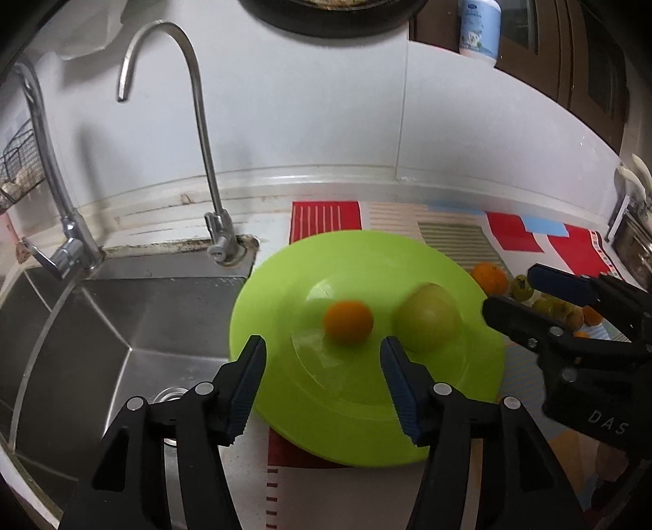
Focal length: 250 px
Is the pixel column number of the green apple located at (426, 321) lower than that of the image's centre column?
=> no
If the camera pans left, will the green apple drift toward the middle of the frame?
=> no
